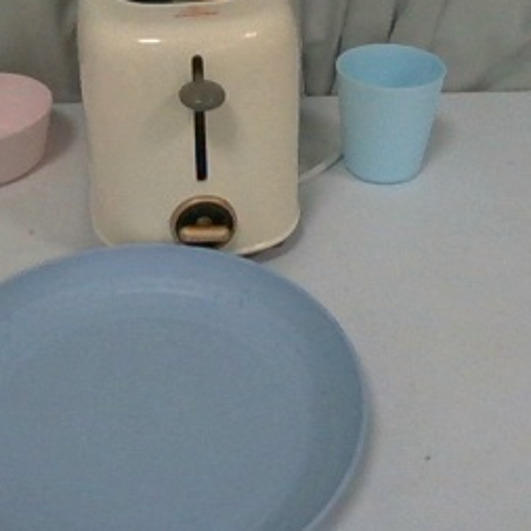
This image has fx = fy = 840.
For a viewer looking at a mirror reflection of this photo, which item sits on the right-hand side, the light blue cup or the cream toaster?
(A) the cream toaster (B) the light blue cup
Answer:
A
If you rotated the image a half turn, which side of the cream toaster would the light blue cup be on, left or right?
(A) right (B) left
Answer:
B
